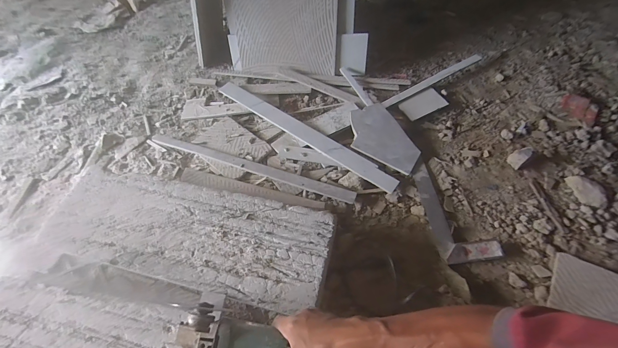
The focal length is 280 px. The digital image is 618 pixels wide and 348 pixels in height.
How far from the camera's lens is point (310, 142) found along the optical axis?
2.492 feet

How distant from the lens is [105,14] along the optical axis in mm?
1282

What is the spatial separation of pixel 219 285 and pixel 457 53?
101.4 centimetres

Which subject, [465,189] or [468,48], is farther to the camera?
[468,48]

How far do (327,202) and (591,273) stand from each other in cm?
55.8

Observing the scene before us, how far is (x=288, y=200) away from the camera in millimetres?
657

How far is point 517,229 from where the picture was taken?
0.641 m

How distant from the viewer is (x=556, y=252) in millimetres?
603

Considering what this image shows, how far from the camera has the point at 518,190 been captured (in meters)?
0.687

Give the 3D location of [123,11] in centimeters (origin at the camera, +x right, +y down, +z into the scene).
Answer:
(-85.6, -74.9, 129.5)

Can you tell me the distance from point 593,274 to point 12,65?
1943 millimetres

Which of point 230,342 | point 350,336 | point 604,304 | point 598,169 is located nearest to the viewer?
point 350,336

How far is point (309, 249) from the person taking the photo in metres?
0.534

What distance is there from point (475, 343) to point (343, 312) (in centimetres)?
30.6

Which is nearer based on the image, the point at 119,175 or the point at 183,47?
the point at 119,175

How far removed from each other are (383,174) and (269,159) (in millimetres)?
304

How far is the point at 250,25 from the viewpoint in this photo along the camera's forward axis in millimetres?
847

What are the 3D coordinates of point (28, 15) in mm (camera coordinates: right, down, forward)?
(-1369, -776, 1371)

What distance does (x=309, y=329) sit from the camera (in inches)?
14.84

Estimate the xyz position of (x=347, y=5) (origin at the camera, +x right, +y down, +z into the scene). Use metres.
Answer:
(0.107, -0.472, 0.787)

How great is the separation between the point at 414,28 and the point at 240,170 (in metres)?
0.849

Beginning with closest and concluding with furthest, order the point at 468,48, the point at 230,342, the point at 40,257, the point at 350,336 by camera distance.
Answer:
the point at 350,336
the point at 230,342
the point at 40,257
the point at 468,48
